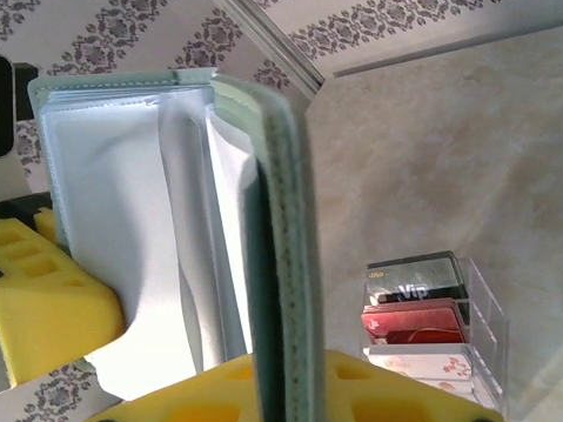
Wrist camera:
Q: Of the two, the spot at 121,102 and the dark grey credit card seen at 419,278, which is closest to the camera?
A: The spot at 121,102.
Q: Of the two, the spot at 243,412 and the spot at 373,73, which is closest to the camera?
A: The spot at 243,412.
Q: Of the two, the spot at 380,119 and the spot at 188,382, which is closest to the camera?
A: The spot at 188,382.
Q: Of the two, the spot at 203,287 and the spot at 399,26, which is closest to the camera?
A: The spot at 203,287.
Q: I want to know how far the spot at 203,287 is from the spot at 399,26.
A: Somewhere around 67.3 cm.
